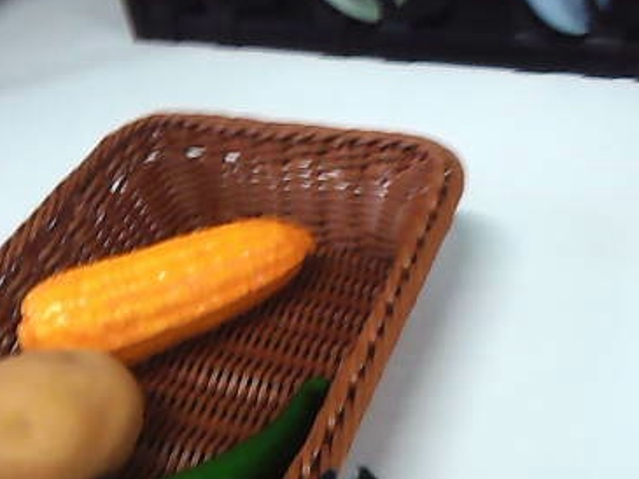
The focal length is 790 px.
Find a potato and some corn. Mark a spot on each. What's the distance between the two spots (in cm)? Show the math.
Potato: pixel (20, 429), depth ≈ 28.2 cm
Corn: pixel (132, 305), depth ≈ 34.3 cm
Gap in the image plane ≈ 5.2 cm
Depth gap = 34.3 - 28.2 = 6.1 cm
Straight-line distance = sqrt(gap in the image plane^2 + depth gap^2) = sqrt(5.2^2 + 6.1^2) = 8.0 cm
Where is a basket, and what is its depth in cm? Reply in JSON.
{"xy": [373, 193], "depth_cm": 40.6}
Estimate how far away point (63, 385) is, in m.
0.296
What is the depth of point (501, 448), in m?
0.342
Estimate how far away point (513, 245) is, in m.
0.431
